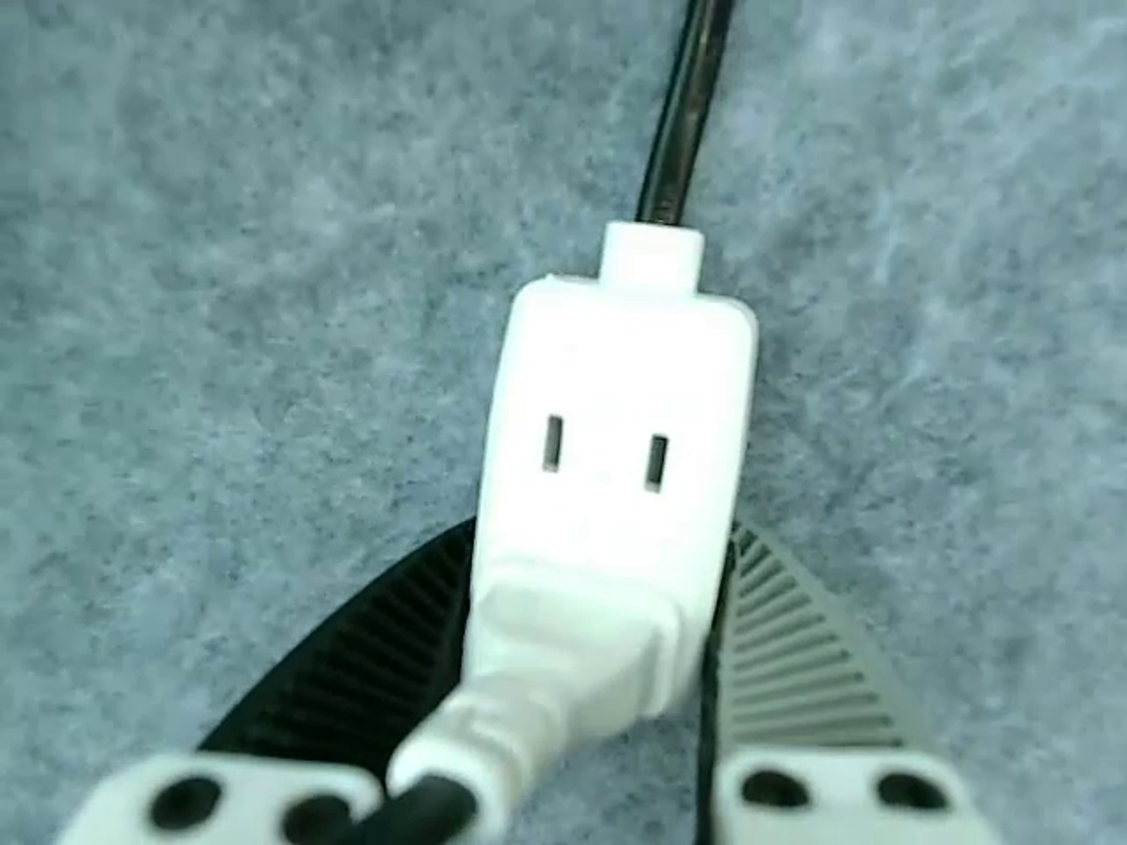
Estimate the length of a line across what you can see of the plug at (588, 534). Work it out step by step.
Actual span ≈ 3.1 cm
Endpoints: (479, 506), (721, 570)
Apparent span = √((721 - 479)² + (570 - 506)²) = 250 px
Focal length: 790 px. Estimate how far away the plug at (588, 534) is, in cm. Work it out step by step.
Depth = focal length · actual span / apparent span = 790 · 3.1 / 250 = 9.8 cm
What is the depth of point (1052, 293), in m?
0.106
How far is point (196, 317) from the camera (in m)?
0.110
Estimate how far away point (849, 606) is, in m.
0.129
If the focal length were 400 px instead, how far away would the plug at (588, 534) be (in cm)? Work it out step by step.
Depth = focal length · actual span / apparent span = 400 · 3.1 / 250 = 5.0 cm
